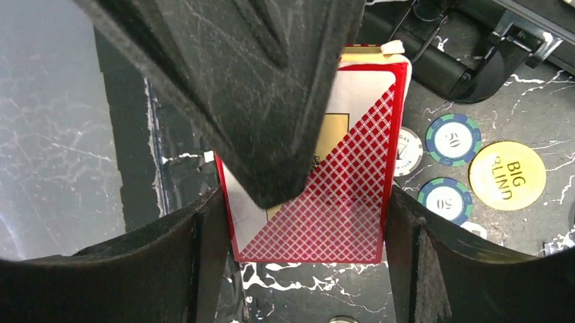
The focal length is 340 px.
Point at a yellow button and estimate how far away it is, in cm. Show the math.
Location: (508, 168)
Edge pixels: (508, 141), (508, 210)
Apparent span = 210 - 141 = 69 px
Physical span ≈ 5.0 cm
Distance = focal length × physical span / apparent span = 340 × 5.0 / 69 = 24.6 cm
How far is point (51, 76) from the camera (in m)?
0.375
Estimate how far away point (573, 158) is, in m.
0.232
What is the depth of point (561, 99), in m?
0.233
